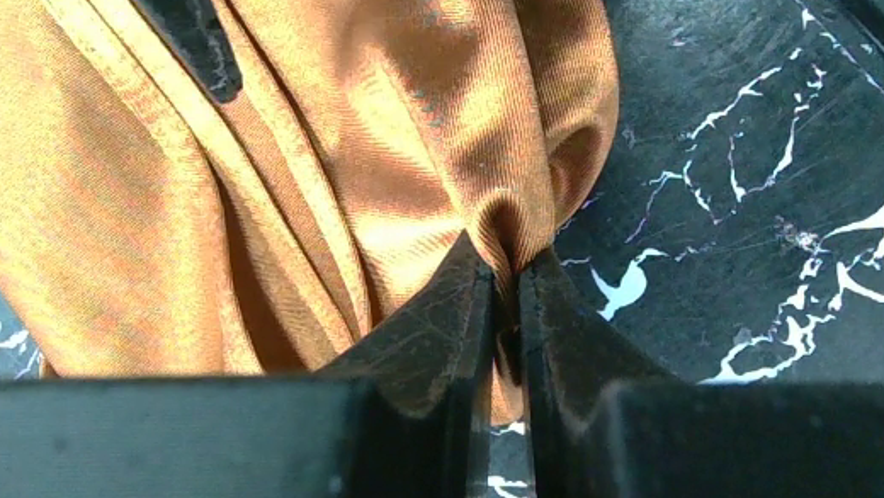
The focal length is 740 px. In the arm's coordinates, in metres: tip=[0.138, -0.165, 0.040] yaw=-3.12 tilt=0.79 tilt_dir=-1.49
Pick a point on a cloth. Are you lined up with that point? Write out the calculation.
Cloth: at (199, 235)
Where the gripper would land if it went straight down: (513, 224)
Gap right in the picture ~ -0.074 m
Gap up in the picture ~ -0.003 m
Picture right, in the arm's axes = (cos(yaw), sin(yaw)) = (cos(-3.12), sin(-3.12)) = (-1.000, -0.022)
Picture up, in the arm's axes = (-sin(yaw), cos(yaw)) = (0.022, -1.000)
Move = gap right * picture right + gap up * picture up = -0.074 * (-1.000, -0.022) + (-0.003) * (0.022, -1.000) = (0.074, 0.005) m
New position = tip + move = (0.138, -0.165) + (0.074, 0.005) = (0.212, -0.160) m
Distance to move = sqrt(0.074**2 + 0.005**2) = 0.074 m
Lined up (within 0.02 m)? 0.074 >= 0.02, so no
